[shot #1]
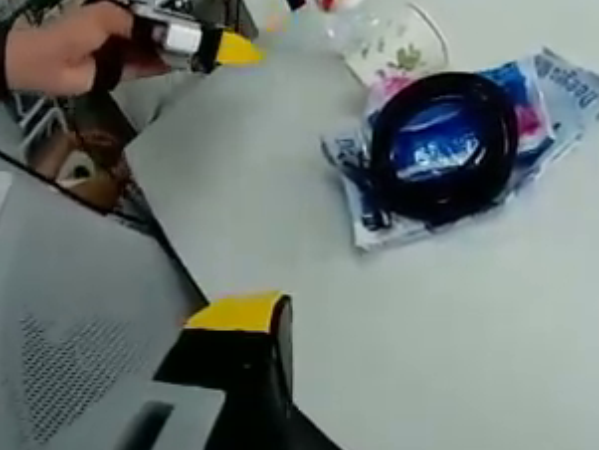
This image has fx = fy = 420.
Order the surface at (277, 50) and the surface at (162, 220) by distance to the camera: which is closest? surface at (162, 220)
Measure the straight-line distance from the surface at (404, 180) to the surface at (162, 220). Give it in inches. 10.5
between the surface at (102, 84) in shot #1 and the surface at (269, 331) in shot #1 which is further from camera surface at (102, 84) in shot #1
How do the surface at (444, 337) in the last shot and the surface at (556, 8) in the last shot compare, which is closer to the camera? surface at (444, 337) in the last shot
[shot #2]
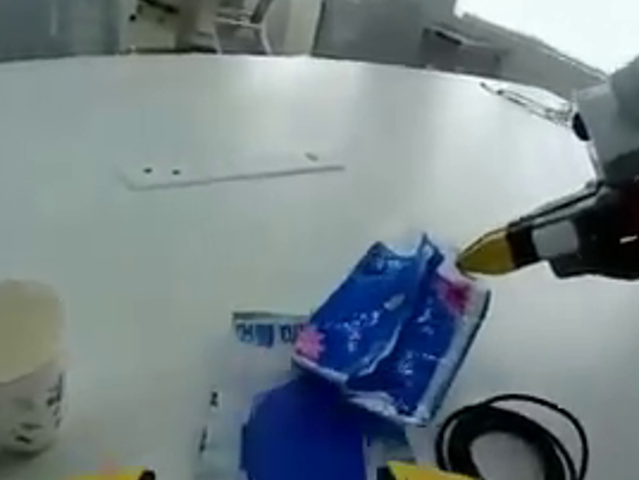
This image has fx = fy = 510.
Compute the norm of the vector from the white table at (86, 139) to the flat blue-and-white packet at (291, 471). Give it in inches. 20.1
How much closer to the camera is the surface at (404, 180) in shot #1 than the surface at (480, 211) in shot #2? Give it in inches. 15.4
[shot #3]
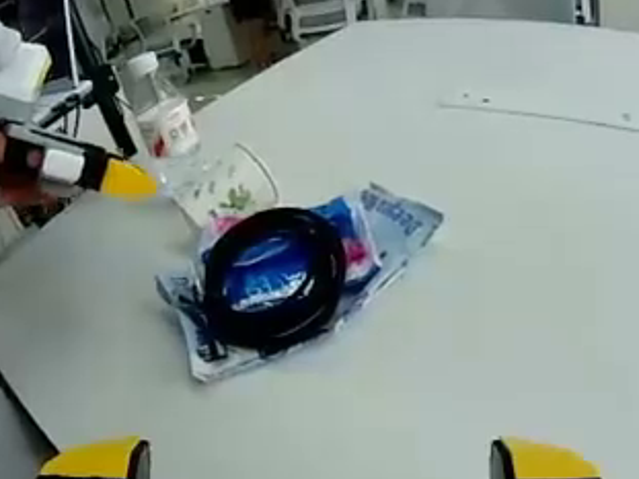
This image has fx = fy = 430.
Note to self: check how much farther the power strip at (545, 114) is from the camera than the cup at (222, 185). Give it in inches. 4.0
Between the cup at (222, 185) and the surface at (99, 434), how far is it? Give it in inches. 9.1
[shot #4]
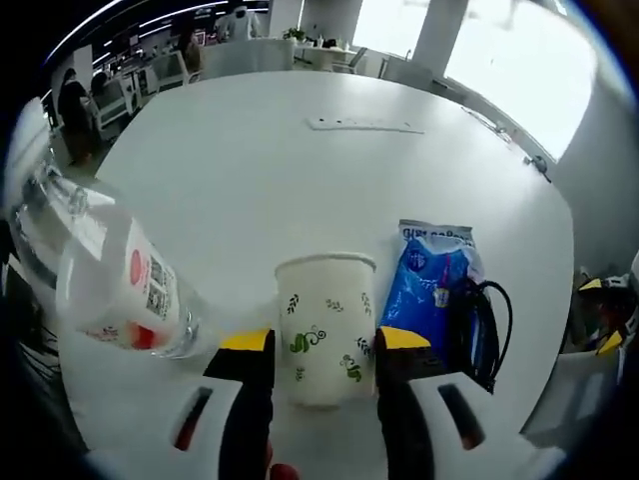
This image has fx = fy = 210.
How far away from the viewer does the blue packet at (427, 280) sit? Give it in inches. 6.6
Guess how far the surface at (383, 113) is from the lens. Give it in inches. 17.7
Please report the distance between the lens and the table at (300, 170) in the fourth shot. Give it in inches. 10.1
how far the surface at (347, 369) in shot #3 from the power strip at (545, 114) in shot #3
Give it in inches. 16.5
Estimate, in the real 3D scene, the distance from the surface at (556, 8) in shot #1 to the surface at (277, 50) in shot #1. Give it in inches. 14.8
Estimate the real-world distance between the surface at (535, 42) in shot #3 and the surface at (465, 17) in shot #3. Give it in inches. 15.8
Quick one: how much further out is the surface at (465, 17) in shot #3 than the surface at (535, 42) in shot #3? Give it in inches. 12.9
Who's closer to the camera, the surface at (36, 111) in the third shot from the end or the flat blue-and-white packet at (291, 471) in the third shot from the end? flat blue-and-white packet at (291, 471) in the third shot from the end
